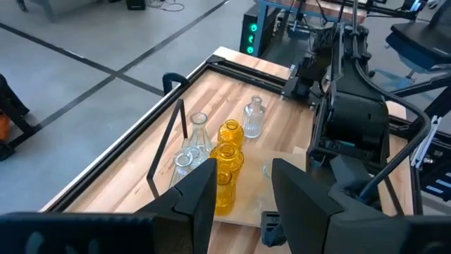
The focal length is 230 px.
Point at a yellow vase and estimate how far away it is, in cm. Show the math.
Position in the image: (230, 134)
Edges: (218, 130), (243, 136)
Apparent span = sqrt((243 - 218)^2 + (136 - 130)^2) = 26 px
Physical span: about 5.8 cm
Depth = focal length * physical span / apparent span = 230 * 5.8 / 26 = 51.3 cm
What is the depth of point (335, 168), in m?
0.232
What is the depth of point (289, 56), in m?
2.423
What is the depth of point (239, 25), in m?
3.216
